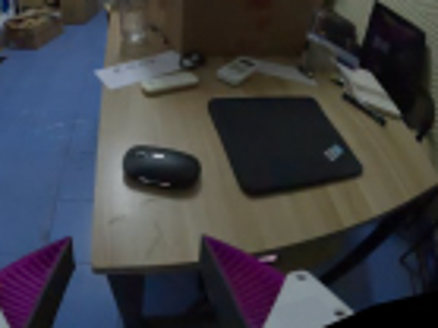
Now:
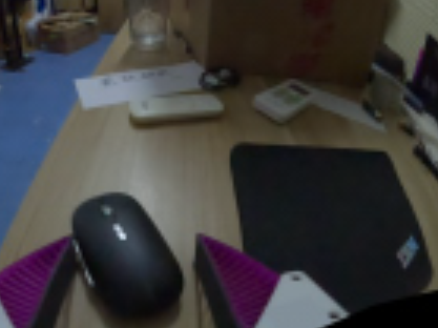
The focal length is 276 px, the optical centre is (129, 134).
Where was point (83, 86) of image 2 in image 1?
[103, 75]
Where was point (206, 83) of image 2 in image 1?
[184, 65]
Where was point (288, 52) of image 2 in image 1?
[238, 37]
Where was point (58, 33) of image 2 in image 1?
[26, 30]
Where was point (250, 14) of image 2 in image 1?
[210, 15]
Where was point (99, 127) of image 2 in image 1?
[125, 99]
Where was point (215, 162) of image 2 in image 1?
[200, 111]
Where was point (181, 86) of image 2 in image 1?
[167, 69]
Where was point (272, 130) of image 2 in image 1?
[231, 91]
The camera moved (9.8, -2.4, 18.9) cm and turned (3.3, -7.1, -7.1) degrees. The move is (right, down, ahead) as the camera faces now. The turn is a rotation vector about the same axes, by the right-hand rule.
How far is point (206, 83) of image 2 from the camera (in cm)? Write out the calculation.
In image 1: (184, 65)
Lens distortion: small
Without the rotation = (184, 65) rotated by (-3.3, 7.1, 7.1) degrees = (227, 89)
Shift in x = 227 - 206 = 21 px
Pixels from centre = 227 - 129 = 98 px
Depth = (focal length × move right - pixels from centre × move ahead) / shift = (276 × 9.8 - 98 × 18.9) / 21 = (2704.8 - 1852.2) / 21 = 852.6 / 21 = 40.6 cm
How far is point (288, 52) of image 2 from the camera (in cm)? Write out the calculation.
In image 1: (238, 37)
Lens distortion: too large to triangulate
Estimated depth ≈ 41.1 cm
